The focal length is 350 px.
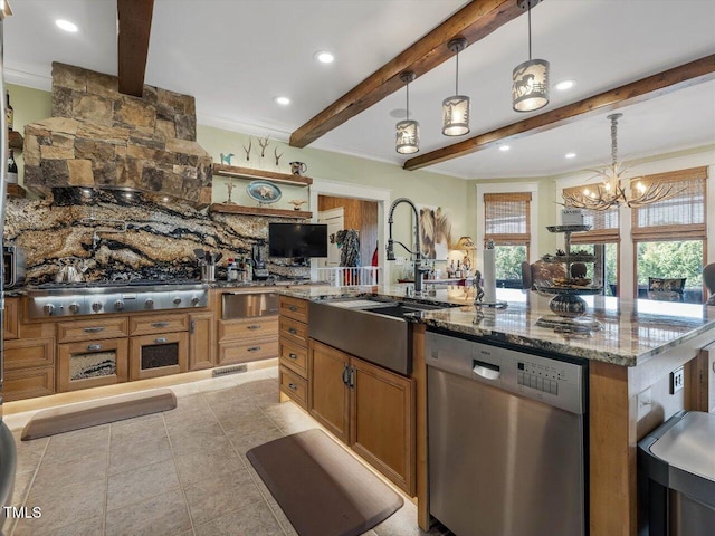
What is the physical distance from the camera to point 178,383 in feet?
11.4

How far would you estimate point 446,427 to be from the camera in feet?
4.75

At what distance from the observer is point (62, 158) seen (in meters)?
2.99

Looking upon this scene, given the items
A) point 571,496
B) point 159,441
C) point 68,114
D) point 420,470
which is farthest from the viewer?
point 68,114

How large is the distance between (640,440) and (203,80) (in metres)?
4.11

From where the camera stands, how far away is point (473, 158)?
6.05 metres

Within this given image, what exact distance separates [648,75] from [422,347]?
147 inches

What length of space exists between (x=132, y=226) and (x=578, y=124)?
5.45 metres

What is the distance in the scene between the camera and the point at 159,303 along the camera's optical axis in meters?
3.28

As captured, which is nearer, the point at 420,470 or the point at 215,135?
the point at 420,470

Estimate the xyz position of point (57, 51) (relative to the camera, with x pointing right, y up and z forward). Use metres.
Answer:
(-2.55, 1.84, 3.02)

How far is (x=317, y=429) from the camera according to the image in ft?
8.34

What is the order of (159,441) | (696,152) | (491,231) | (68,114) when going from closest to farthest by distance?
1. (159,441)
2. (68,114)
3. (696,152)
4. (491,231)

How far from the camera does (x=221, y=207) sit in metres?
4.10

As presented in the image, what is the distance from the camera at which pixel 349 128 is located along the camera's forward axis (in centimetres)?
470

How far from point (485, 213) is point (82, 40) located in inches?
252

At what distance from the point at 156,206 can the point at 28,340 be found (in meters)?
1.69

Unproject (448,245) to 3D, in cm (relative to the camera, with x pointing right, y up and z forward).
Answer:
(175, 44, 680)

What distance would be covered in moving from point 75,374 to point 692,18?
553cm

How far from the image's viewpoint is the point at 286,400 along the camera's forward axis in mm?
3033

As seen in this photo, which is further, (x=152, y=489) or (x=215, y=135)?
(x=215, y=135)

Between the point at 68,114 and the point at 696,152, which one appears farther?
the point at 696,152

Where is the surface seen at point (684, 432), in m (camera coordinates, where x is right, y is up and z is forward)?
(1.02, -0.52, 1.11)
